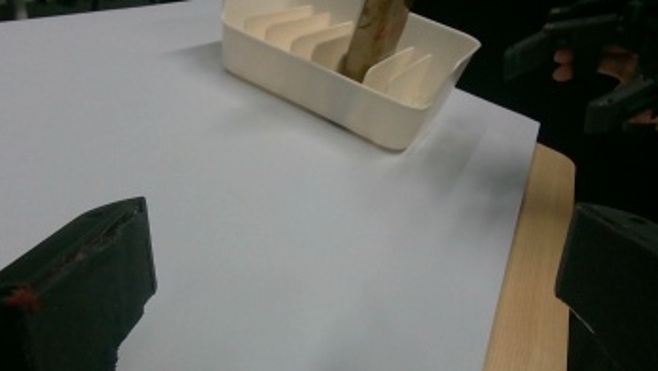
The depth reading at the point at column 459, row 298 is 25.3cm.
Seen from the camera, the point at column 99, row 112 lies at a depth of 30.8cm.
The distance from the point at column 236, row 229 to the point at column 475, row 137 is 31.5cm.
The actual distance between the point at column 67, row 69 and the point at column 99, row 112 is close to 7.9cm.
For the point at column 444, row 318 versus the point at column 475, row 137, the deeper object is the point at column 475, row 137.
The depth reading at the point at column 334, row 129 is 38.7cm.
